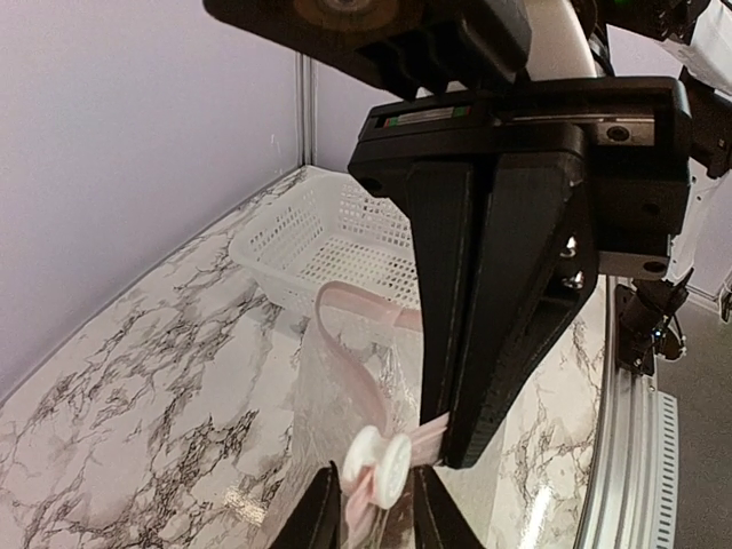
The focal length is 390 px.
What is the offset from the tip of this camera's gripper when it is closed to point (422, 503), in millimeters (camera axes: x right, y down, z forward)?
(10, -2, -15)

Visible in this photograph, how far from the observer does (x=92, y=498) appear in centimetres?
30.0

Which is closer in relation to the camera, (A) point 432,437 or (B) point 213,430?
(A) point 432,437

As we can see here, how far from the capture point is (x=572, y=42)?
8.2cm

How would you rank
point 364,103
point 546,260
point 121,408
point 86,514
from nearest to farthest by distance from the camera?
point 546,260 → point 86,514 → point 121,408 → point 364,103

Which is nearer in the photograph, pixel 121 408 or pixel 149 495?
pixel 149 495

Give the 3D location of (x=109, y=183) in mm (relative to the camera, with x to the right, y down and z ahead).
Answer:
(-395, -147, 473)

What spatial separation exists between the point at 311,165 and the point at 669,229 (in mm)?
897

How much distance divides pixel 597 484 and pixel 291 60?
2.997 feet

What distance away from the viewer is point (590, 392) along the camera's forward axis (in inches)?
17.68

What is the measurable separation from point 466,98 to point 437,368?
75 mm

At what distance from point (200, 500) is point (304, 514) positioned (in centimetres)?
35.0

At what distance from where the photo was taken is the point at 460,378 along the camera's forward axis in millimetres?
89

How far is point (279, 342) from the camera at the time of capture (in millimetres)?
491

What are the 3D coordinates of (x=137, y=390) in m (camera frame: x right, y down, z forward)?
(-0.297, 0.137, 0.412)

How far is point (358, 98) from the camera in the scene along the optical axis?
767 mm

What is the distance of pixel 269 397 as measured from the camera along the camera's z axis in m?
0.428

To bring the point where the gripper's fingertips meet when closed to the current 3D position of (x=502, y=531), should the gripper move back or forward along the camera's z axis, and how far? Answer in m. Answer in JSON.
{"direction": "forward", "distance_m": 0.227}

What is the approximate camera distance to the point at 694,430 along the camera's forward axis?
39.0 cm

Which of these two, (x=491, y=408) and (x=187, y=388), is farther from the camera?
(x=187, y=388)

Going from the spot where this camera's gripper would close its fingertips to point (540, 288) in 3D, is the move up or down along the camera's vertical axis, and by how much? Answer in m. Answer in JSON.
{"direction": "up", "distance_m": 0.052}

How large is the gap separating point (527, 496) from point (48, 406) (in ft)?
1.968

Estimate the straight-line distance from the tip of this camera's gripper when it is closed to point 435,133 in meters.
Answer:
0.096

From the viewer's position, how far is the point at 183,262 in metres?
0.597

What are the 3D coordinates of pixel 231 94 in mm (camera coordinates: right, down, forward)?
(-263, -348, 628)

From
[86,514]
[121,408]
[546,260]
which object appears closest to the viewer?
[546,260]

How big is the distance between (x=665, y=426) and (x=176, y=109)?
880 mm
